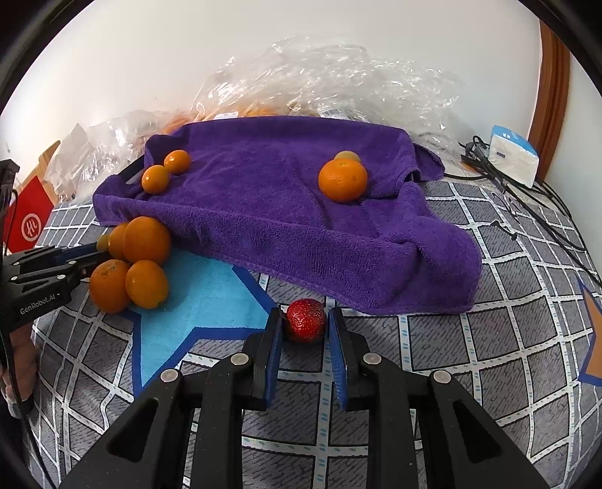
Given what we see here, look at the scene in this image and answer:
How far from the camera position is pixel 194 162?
0.257 meters

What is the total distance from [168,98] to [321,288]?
21.48 inches

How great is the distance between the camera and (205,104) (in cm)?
32.0

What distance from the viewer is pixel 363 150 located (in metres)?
0.240

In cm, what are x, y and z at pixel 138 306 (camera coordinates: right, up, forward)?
(-12.0, -3.6, 13.2)

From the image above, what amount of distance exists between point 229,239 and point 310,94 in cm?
29.3

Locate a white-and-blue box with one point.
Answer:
(513,154)

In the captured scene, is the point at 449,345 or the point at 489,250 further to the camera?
the point at 489,250

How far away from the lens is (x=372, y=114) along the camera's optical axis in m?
0.269

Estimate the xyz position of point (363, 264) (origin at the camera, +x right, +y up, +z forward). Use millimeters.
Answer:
(29, -4, 114)

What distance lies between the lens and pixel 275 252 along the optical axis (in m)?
0.131

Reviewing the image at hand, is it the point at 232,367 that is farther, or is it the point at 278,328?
the point at 278,328

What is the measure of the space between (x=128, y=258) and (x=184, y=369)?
0.297 ft

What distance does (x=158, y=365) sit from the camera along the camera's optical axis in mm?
105

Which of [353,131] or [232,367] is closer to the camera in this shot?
[232,367]

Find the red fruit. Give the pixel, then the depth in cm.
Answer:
(305,316), 11.1 cm

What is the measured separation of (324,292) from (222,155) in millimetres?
227

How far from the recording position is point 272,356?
0.082 m

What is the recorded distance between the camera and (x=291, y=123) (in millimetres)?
262
